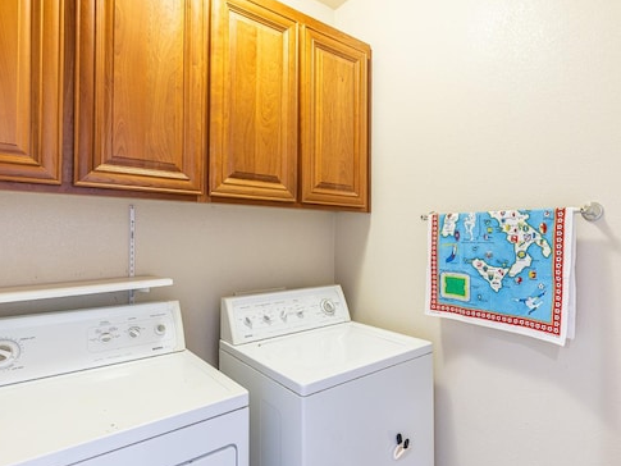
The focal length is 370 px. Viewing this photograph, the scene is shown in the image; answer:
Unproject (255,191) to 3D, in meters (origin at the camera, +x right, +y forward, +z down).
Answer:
(-0.21, 1.40, -0.16)

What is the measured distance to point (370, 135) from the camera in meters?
1.81

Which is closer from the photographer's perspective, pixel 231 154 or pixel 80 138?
pixel 80 138

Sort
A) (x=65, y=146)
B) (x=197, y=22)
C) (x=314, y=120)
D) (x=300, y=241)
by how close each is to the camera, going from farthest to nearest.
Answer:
(x=300, y=241) > (x=314, y=120) > (x=197, y=22) > (x=65, y=146)

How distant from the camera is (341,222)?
2043 millimetres

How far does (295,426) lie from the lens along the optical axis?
3.54 ft

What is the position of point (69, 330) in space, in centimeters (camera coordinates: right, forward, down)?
(-78, 123, 32)

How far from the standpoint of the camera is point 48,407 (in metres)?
0.99

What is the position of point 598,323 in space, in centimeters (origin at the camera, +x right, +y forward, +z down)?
(89, 109, 28)

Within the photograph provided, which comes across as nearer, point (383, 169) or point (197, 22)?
point (197, 22)

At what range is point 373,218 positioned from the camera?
71.8 inches

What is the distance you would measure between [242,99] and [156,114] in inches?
12.7

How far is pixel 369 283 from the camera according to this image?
1.85 metres

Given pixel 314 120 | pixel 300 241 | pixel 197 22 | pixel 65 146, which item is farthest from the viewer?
pixel 300 241

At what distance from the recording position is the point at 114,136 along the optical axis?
1125 mm

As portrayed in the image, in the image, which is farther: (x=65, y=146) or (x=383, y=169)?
(x=383, y=169)

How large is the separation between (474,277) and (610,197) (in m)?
0.47

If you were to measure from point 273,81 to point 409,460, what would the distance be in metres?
1.53

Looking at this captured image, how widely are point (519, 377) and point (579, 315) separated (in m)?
0.31

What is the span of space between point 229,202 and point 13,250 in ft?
2.38

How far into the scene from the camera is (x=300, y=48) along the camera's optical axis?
5.01ft

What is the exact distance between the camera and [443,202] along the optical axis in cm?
150

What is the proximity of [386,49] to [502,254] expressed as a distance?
1.12m
